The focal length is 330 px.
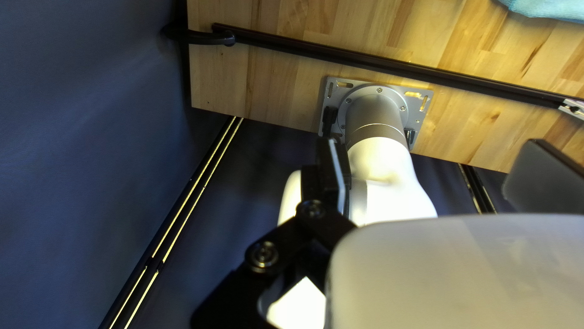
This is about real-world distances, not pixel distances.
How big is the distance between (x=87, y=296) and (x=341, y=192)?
52.7cm

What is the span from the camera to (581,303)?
0.060 meters

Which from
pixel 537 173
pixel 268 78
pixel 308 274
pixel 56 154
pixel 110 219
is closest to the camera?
pixel 308 274

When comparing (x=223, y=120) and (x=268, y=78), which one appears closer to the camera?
(x=268, y=78)

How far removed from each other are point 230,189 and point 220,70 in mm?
340

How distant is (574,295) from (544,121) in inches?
24.55

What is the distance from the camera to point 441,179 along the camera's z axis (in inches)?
30.65

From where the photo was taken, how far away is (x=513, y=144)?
583 mm

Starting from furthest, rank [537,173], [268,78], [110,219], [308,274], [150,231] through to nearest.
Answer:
[150,231] → [268,78] → [110,219] → [537,173] → [308,274]

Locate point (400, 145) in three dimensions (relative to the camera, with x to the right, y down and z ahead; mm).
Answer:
(142, -18, 419)

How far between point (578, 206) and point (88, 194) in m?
0.488

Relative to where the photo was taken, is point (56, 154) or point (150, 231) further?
point (150, 231)

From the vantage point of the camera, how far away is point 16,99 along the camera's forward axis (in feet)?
0.984

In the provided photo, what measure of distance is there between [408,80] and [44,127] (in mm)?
510

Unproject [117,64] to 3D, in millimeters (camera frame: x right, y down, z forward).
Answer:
(-229, -125, 429)

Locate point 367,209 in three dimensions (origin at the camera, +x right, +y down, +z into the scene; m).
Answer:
(0.082, 0.053, 0.345)

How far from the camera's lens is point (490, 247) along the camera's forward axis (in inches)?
2.81

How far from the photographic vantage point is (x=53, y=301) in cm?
41.1

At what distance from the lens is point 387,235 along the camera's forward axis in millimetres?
75

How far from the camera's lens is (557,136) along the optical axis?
56.3cm

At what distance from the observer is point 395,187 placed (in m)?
0.357

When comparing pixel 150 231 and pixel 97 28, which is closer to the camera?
pixel 97 28

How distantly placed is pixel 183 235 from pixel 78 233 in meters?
0.298
